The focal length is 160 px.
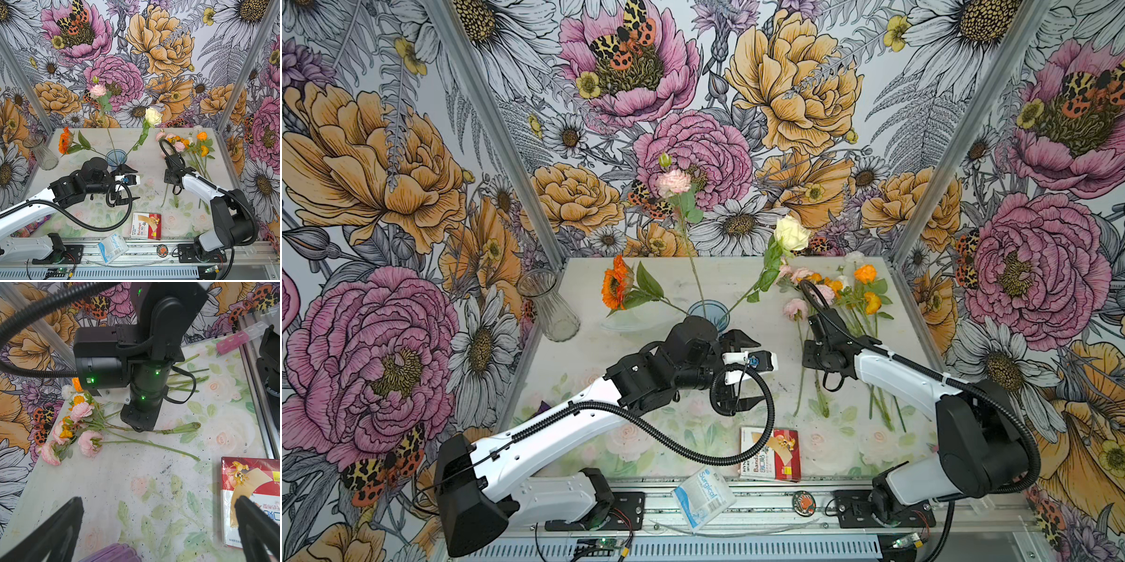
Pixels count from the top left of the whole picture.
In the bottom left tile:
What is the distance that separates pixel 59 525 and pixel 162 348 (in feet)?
0.53

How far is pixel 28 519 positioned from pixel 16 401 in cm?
35.8

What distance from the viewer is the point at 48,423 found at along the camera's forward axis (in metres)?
0.69

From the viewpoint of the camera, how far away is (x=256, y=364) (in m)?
0.38

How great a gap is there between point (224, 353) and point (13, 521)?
2.612ft

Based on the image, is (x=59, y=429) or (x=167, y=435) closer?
(x=167, y=435)

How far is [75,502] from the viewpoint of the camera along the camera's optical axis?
0.298ft

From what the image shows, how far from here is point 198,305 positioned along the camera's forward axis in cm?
14.9

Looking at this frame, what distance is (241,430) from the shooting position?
334 mm

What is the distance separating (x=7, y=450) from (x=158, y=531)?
1.750 ft

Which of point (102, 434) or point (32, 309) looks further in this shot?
point (102, 434)

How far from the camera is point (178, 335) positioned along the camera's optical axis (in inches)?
6.29

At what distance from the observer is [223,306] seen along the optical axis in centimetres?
49.0

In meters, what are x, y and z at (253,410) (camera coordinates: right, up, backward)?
(0.270, 0.026, -0.342)

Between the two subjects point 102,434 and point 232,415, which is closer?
point 232,415

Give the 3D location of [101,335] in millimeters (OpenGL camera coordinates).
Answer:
(-43, 94, -187)

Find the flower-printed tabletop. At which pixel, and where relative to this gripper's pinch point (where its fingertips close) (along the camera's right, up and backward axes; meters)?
(135, 476), offset (-0.021, -0.079, -0.313)

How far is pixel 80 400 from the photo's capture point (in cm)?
53.9
